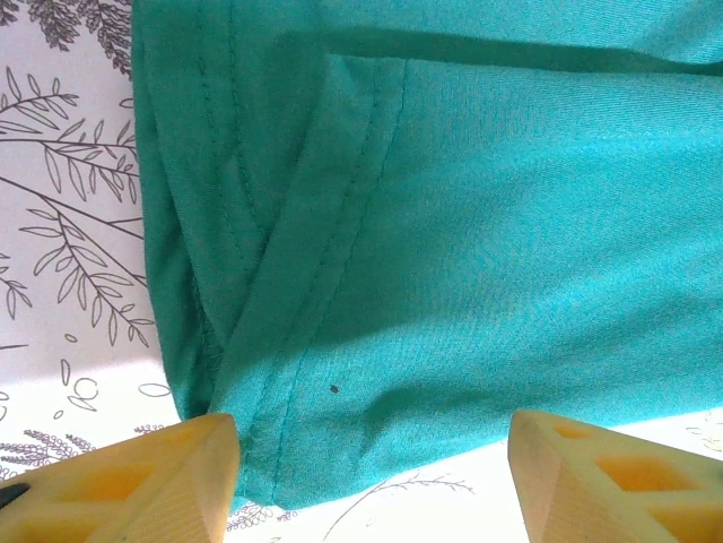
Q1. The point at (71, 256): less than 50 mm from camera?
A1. no

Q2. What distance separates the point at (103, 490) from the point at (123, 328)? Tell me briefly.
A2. Taking depth into account, the point at (103, 490) and the point at (123, 328) are 49 mm apart.

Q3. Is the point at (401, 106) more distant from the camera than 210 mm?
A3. no

